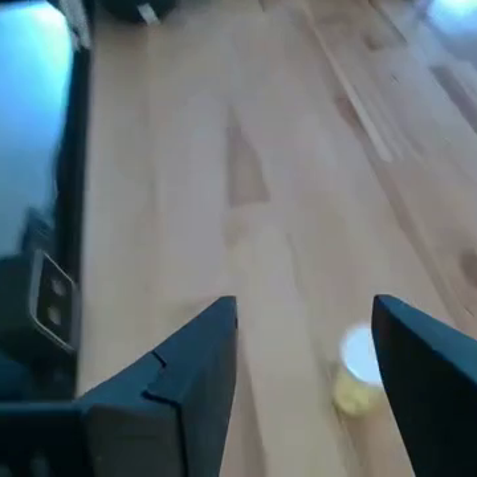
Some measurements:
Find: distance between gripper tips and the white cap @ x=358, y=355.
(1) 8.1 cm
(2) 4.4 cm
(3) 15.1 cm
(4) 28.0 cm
1

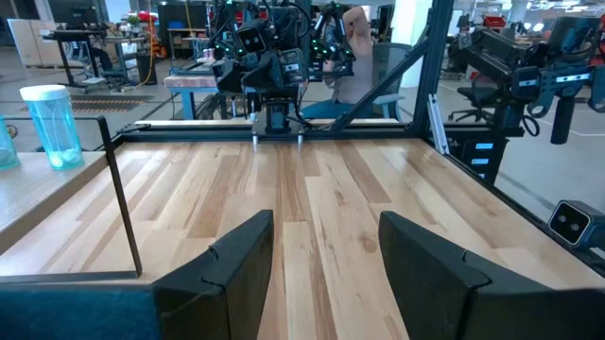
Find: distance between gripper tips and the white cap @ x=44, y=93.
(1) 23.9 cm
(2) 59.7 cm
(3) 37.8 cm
1

